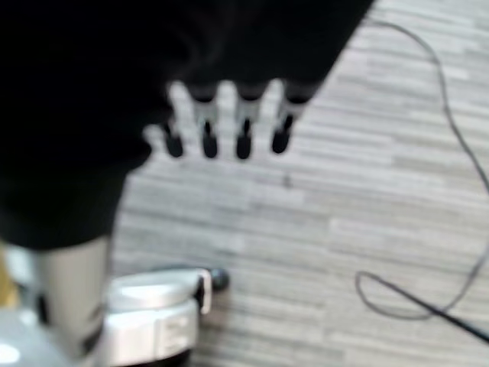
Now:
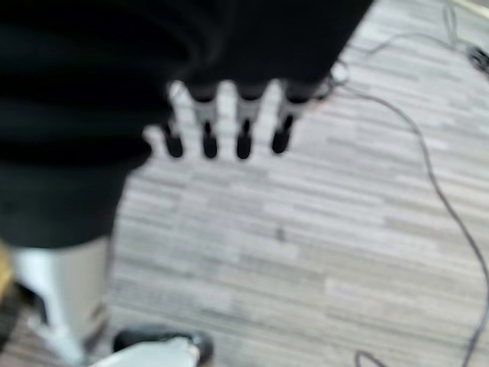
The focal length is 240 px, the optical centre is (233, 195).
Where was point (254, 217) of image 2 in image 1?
[261, 166]
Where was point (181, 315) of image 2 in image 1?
[200, 256]
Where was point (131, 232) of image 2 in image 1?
[147, 188]
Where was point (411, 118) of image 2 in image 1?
[430, 44]
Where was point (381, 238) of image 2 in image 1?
[388, 177]
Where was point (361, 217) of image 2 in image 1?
[368, 158]
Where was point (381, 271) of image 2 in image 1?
[385, 208]
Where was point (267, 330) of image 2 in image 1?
[275, 265]
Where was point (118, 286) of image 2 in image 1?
[143, 235]
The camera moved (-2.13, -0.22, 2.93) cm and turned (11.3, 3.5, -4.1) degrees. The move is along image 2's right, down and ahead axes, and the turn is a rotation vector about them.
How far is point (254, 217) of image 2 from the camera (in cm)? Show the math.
In image 1: (261, 166)
Lens distortion: small
Without the rotation = (261, 166) rotated by (-11.3, -3.5, 4.1) degrees = (246, 215)
Shift in x = 246 − 254 = -8 px, too small to triangulate
Depth by eye ≈ 68.1 cm
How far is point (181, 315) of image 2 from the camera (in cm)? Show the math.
In image 1: (200, 256)
Lens distortion: small
Without the rotation = (200, 256) rotated by (-11.3, -3.5, 4.1) degrees = (175, 307)
Shift in y = 307 − 315 = -8 px, too small to triangulate
Depth by eye ≈ 54.4 cm
